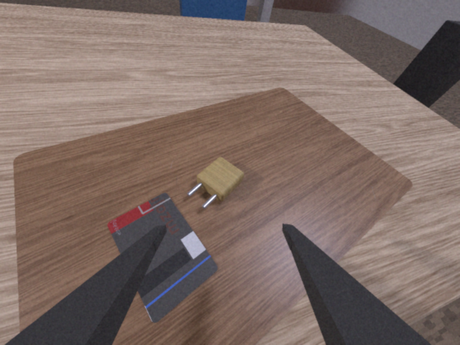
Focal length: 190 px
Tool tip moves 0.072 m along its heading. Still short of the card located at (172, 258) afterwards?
no
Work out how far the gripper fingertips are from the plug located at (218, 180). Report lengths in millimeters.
Estimated at 83 mm.
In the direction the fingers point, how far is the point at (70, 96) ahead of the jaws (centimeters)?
Around 18.6 cm to go.
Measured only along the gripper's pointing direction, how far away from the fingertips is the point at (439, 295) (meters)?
Still 0.033 m.
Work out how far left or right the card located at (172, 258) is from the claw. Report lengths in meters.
0.043 m to the left, more or less.
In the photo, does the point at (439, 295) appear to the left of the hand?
no
